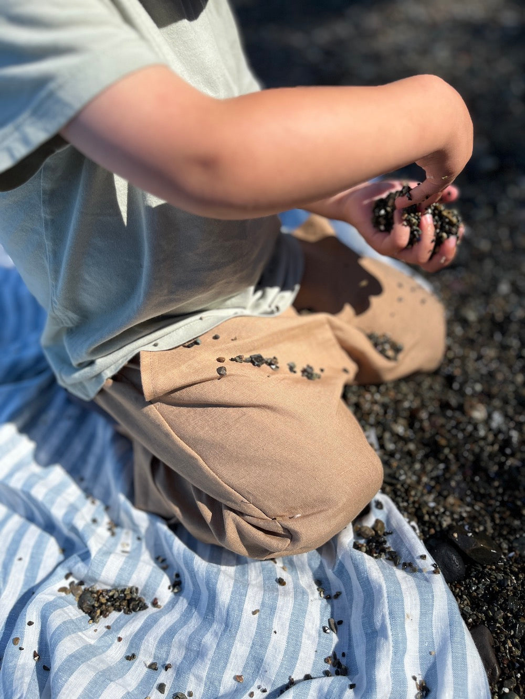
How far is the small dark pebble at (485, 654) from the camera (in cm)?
43.0
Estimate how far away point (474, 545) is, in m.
0.48
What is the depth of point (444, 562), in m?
0.47
